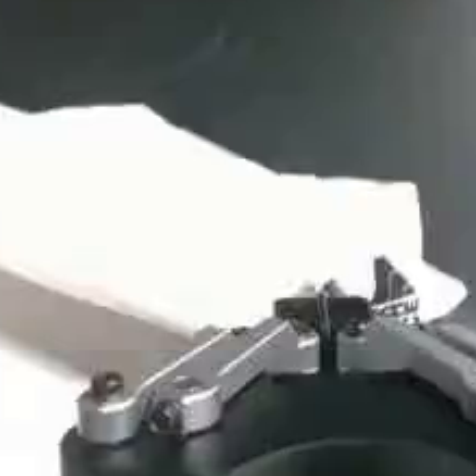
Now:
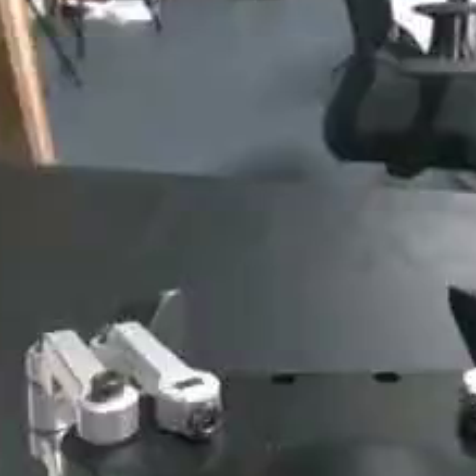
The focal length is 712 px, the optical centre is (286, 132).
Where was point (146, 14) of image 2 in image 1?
out of view
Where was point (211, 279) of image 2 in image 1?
[275, 6]
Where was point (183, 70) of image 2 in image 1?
out of view
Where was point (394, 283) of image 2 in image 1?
[469, 60]
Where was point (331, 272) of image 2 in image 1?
[404, 32]
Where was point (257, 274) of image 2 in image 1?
[325, 14]
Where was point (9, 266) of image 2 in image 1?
out of view
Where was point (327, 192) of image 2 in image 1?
out of view
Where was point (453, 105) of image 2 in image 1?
out of view
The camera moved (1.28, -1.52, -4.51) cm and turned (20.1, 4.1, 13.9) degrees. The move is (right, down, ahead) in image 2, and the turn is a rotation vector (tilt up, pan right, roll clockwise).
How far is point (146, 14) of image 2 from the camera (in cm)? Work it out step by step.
Same point in image 1: out of view, so can't triangulate
Depth ≈ 467.1 cm
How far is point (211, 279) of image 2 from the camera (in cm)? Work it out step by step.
Same point in image 1: (275, 6)
Lens distortion: small
Without the rotation = (275, 6) rotated by (-20.1, -4.1, -13.9) degrees = (224, 269)
Shift in x = 224 − 211 = 13 px
Pixels from centre = 224 − 286 = -62 px
Depth = (focal length × move right − pixels from centre × move ahead) ÷ shift = (712 × 1.28 − (-62) × (-4.51)) ÷ 13 = (911.36 − 279.62) ÷ 13 = 631.74 ÷ 13 = 48.6 cm
